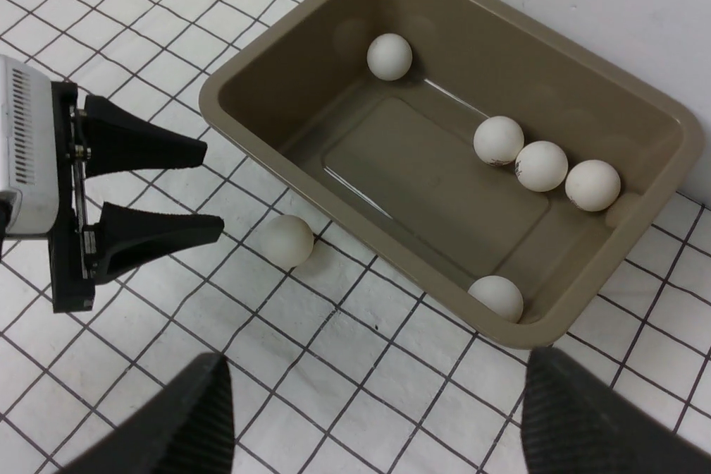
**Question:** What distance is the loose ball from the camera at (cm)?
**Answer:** 47cm

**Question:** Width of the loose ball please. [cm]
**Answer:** 4cm

